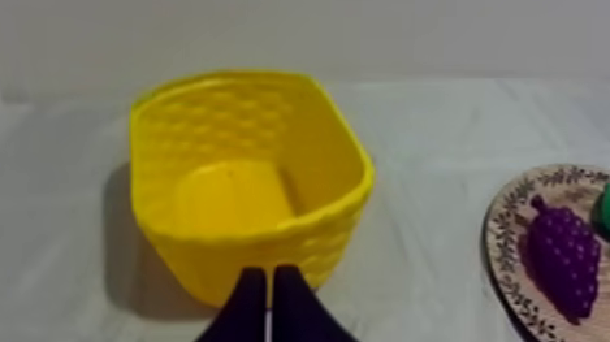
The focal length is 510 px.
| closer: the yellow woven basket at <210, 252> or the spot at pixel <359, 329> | yellow woven basket at <210, 252> |
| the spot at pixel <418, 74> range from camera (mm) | 754 |
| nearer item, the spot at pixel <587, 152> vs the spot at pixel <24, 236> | spot at pixel <24, 236> |
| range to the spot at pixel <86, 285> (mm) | 431 |
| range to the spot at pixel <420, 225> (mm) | 512 |
